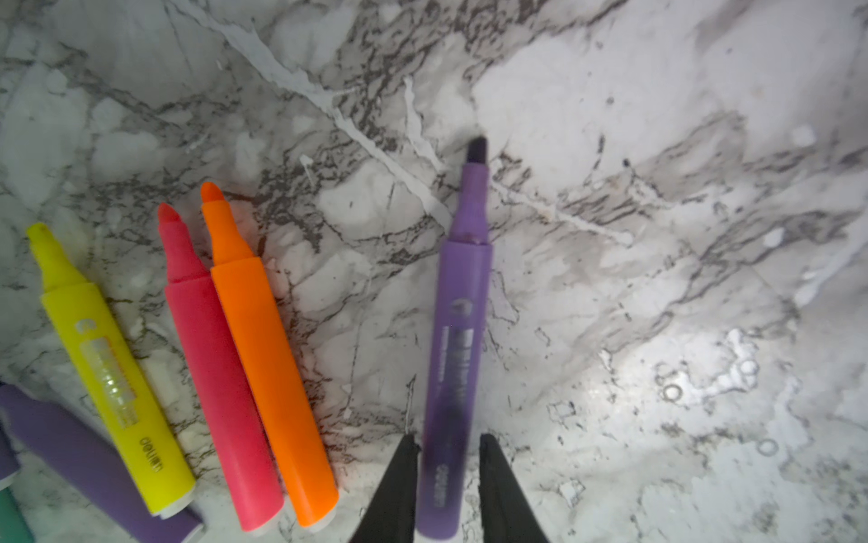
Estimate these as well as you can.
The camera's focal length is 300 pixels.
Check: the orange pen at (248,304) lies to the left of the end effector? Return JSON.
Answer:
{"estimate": true}
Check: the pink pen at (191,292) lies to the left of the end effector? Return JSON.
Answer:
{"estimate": true}
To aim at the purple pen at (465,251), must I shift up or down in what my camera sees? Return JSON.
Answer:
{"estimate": "up"}
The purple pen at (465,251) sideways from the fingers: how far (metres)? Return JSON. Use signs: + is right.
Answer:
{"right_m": 0.006}
